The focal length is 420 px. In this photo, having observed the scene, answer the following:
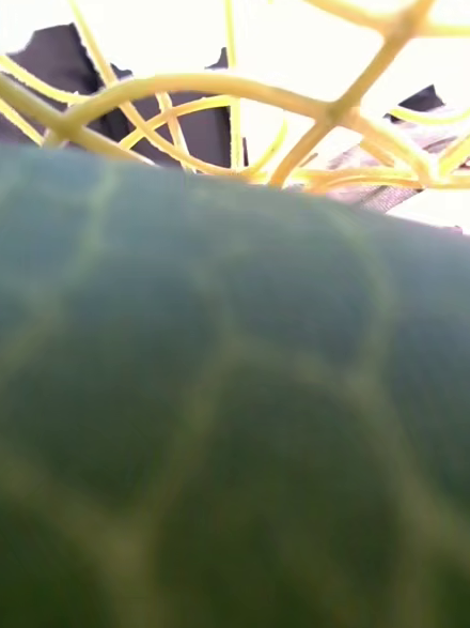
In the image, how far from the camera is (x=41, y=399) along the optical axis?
5.3 cm

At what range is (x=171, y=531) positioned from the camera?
0.210ft

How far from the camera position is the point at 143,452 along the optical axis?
65 millimetres

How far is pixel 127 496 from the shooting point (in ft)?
0.212

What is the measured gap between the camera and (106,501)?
64 millimetres

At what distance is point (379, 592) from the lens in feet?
0.211

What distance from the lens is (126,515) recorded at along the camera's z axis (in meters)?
0.064
